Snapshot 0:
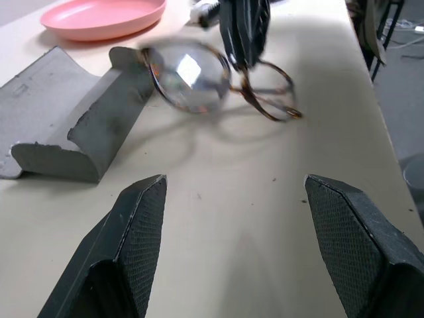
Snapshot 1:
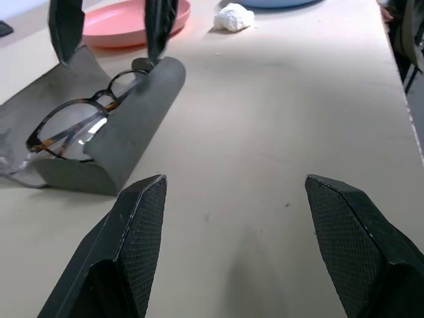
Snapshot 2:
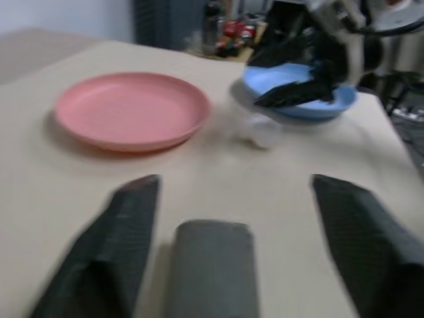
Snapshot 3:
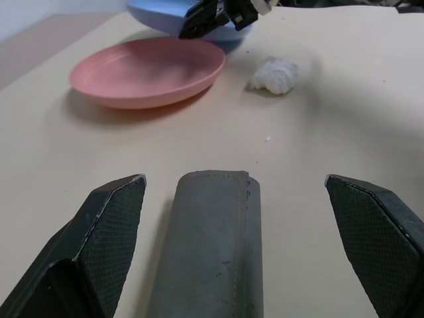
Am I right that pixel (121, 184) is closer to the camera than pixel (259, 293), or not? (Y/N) Y
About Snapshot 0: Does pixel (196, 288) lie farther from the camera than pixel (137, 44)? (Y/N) N
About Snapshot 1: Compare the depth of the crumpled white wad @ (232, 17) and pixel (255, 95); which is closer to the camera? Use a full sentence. Between pixel (255, 95) and the crumpled white wad @ (232, 17), the nearer to the camera turns out to be pixel (255, 95).
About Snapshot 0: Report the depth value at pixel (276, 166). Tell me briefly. The camera sees pixel (276, 166) at a depth of 18.1 cm.
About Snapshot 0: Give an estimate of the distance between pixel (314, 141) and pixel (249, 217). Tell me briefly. Pixel (314, 141) and pixel (249, 217) sit about 8.4 cm from each other.
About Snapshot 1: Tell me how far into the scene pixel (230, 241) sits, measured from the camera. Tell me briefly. Pixel (230, 241) appears at a camera distance of 14.3 cm.
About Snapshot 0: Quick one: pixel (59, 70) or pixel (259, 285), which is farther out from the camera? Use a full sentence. Between pixel (259, 285) and pixel (59, 70), the one lying at greater depth is pixel (59, 70).
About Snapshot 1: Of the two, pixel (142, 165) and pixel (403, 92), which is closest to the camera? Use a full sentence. Between pixel (142, 165) and pixel (403, 92), the one more in the foreground is pixel (142, 165).
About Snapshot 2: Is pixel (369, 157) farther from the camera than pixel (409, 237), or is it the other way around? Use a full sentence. Between pixel (369, 157) and pixel (409, 237), the object deeper in the scene is pixel (369, 157).
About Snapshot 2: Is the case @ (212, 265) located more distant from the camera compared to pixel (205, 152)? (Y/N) N
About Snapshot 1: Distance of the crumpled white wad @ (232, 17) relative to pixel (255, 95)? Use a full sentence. The Euclidean distance from pixel (255, 95) to the crumpled white wad @ (232, 17) measures 19.8 cm.
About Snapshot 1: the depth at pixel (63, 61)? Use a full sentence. From where the picture was taken, pixel (63, 61) is about 20.1 cm away.
